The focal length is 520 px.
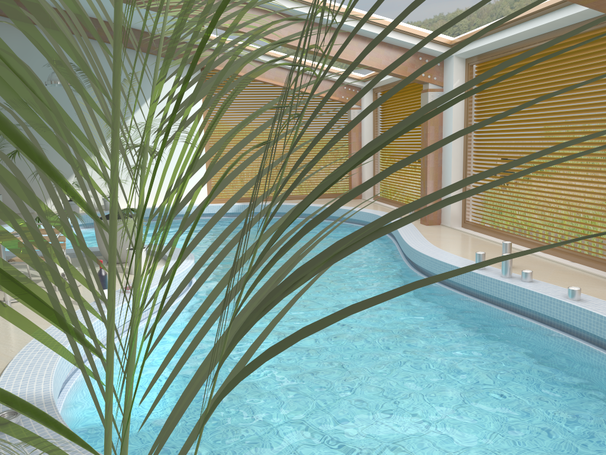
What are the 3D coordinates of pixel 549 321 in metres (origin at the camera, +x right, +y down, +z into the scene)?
(2.49, 0.96, 5.31)

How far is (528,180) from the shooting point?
804cm

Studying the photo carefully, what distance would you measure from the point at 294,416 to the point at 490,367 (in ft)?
5.79

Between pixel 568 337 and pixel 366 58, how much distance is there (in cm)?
607

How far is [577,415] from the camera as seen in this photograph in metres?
3.59

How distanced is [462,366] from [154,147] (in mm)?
4468

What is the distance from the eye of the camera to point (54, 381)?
144 inches

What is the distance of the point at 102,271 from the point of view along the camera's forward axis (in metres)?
5.25

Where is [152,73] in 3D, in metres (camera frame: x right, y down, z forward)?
(-3.89, -3.99, 13.60)

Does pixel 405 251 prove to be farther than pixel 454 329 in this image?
Yes

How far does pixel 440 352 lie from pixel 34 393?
10.6ft

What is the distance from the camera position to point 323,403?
3839mm

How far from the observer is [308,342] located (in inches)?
198

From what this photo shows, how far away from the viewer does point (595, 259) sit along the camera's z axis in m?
6.46

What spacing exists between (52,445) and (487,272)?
6235mm

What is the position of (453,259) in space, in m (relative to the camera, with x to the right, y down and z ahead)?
(1.95, 0.41, 6.83)

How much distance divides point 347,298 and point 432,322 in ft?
3.99

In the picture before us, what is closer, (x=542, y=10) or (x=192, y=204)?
(x=192, y=204)

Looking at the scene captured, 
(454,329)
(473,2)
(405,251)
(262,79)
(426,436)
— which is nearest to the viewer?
(426,436)

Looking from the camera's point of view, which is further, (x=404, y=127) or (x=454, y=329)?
(x=454, y=329)

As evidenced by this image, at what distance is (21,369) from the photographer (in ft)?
12.3

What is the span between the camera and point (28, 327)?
1.00 feet

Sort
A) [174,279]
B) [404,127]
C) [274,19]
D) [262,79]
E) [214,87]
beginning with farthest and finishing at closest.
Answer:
[262,79], [274,19], [174,279], [214,87], [404,127]
